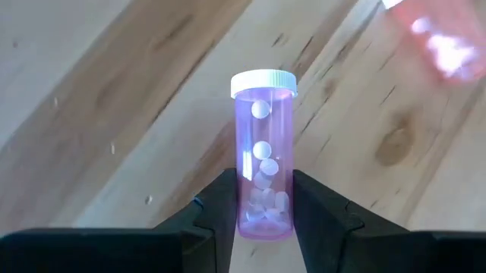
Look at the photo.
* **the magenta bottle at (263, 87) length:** 2.4 in.
